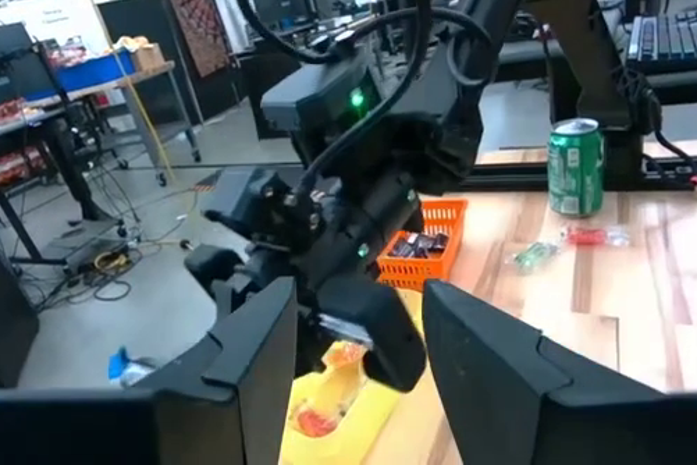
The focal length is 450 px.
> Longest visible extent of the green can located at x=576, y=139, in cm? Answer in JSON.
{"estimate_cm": 12.8}
